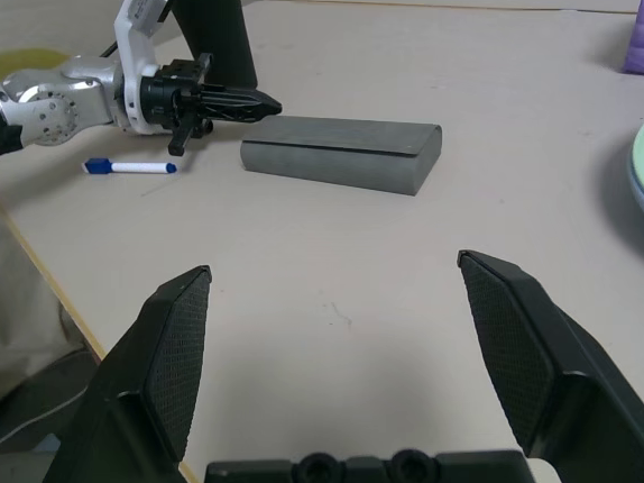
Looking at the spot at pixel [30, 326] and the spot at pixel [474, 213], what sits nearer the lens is the spot at pixel [474, 213].
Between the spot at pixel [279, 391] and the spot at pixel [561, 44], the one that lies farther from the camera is the spot at pixel [561, 44].
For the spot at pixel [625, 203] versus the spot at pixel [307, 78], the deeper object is the spot at pixel [307, 78].
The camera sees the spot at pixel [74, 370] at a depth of 121.1 centimeters.
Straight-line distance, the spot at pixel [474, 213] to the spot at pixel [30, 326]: 127.5 centimeters.
